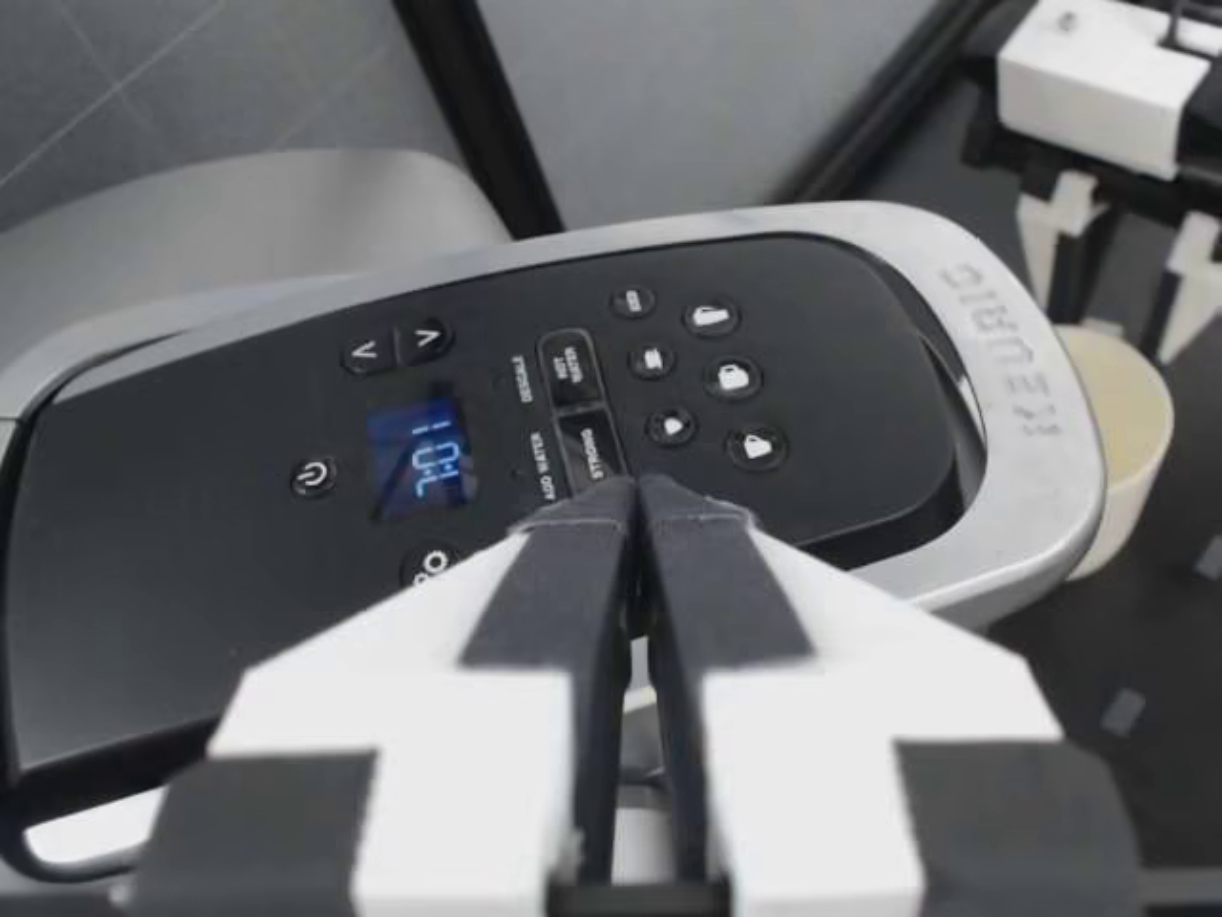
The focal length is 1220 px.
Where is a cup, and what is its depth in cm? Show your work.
Position in the image: (1127, 390)
Opposite edges: (1113, 336), (1123, 544)
Size in the image = sqrt((1123 - 1113)^2 + (544 - 336)^2) = 208 px
True size: about 8.1 cm
Distance = focal length * true size / size in the image = 1220 * 8.1 / 208 = 47.5 cm
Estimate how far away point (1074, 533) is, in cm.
20.7
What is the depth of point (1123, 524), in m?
0.461
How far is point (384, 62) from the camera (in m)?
0.404
